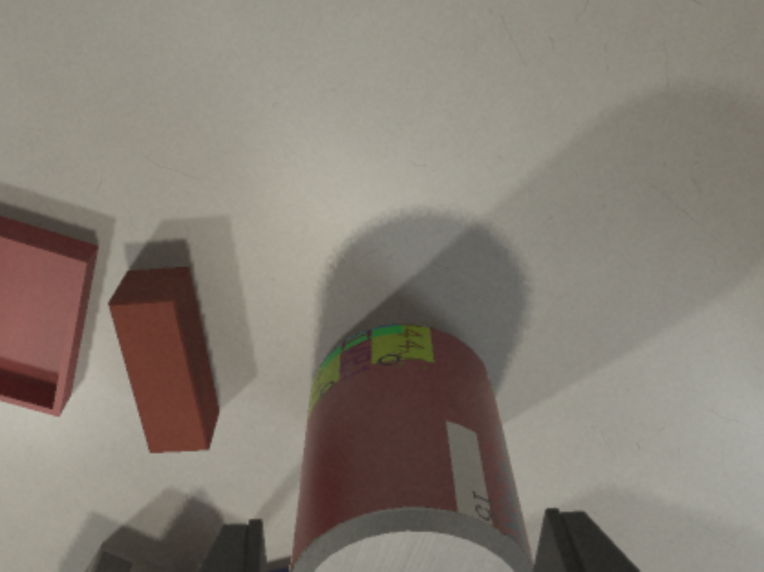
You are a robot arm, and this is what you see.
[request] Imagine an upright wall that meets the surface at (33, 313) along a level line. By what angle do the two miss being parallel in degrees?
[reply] 90
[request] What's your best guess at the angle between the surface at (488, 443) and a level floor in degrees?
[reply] 89
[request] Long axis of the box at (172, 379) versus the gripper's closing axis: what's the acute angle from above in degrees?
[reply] 86
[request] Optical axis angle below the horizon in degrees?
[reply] 63
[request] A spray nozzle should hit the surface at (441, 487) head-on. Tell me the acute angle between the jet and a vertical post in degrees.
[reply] 90
